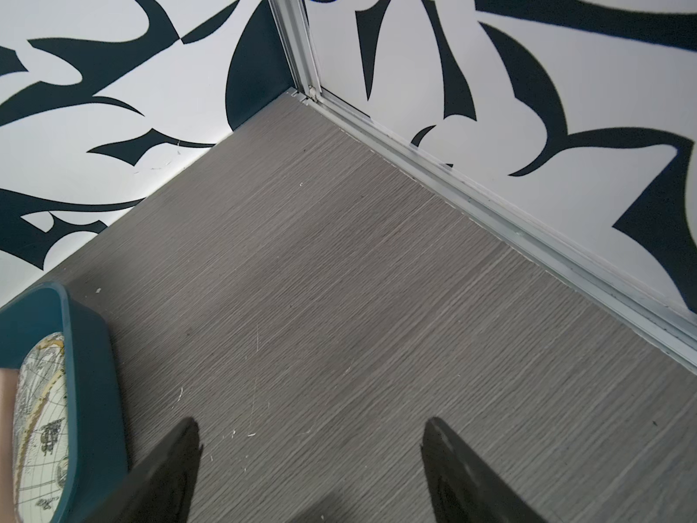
- the depth at pixel 465,27? Answer in inches.
- 10.8 in or so.
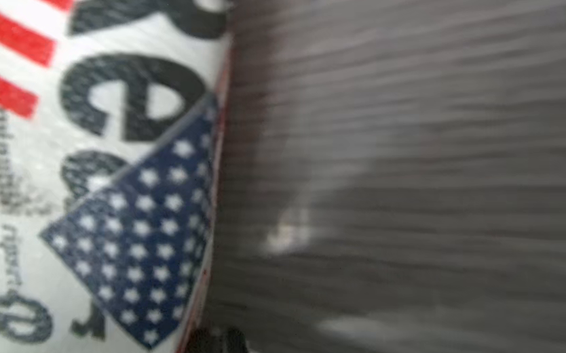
- the depth at pixel 409,326? Answer in inches.
- 3.4 in or so.
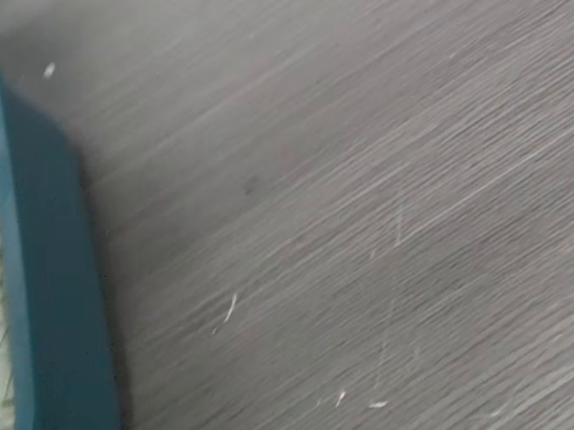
- the depth at pixel 199,192? Answer in inches.
- 13.7 in or so.
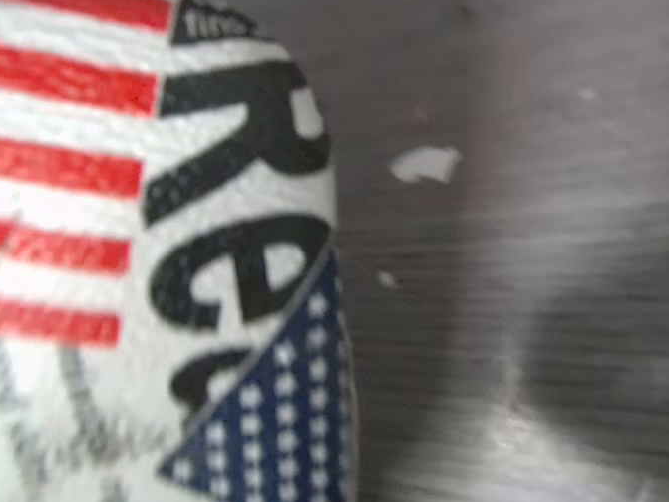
- the depth at pixel 59,149? Answer in inches.
- 2.7 in or so.
